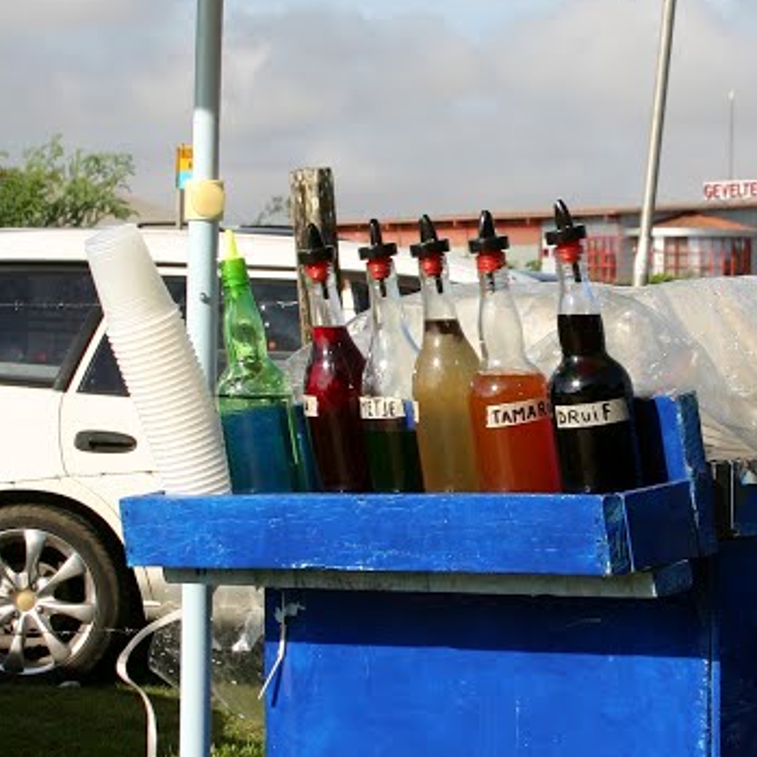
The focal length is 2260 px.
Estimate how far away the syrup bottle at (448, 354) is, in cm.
318.9
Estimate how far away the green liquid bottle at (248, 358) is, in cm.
344.1
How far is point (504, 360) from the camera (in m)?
3.059
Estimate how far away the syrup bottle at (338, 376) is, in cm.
332.4
